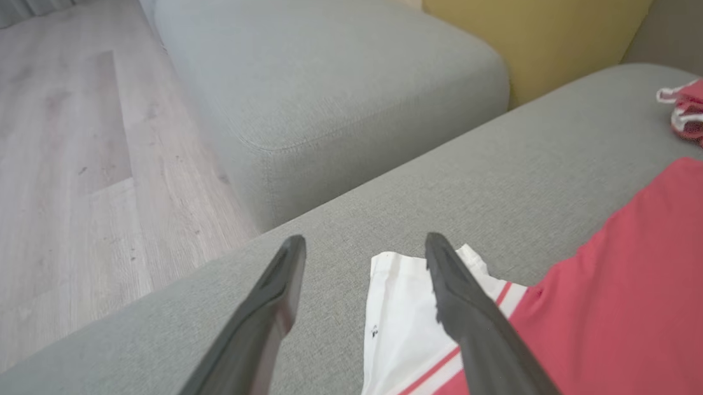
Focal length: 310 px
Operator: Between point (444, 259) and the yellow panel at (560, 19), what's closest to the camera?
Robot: Point (444, 259)
